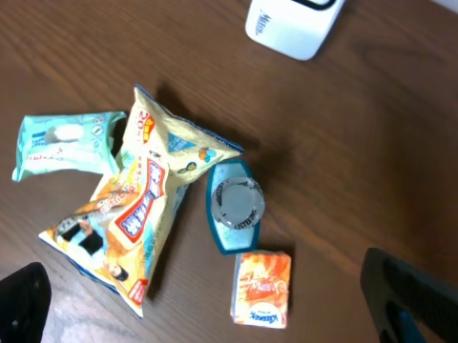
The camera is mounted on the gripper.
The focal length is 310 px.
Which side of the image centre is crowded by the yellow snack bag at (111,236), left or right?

Left

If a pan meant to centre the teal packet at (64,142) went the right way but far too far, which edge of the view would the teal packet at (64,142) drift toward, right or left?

Right

